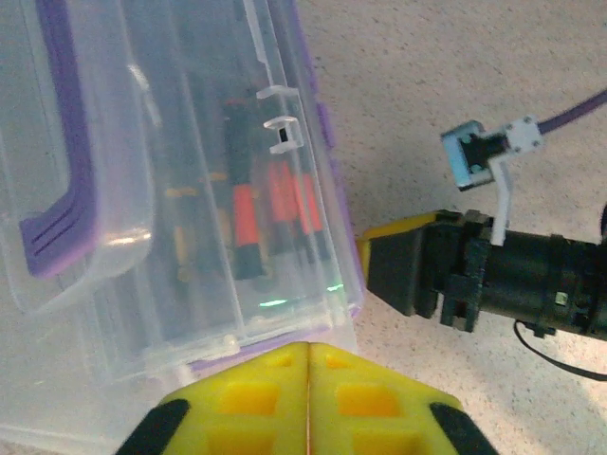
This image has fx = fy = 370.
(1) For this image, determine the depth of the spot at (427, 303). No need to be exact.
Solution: The spot at (427, 303) sits about 24cm away.
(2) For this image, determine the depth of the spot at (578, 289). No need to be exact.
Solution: The spot at (578, 289) sits about 21cm away.
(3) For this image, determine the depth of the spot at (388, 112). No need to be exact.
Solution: The spot at (388, 112) sits about 35cm away.
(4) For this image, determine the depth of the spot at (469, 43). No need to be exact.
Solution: The spot at (469, 43) sits about 39cm away.
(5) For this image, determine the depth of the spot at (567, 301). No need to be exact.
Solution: The spot at (567, 301) sits about 21cm away.
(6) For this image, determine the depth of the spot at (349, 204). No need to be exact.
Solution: The spot at (349, 204) sits about 33cm away.
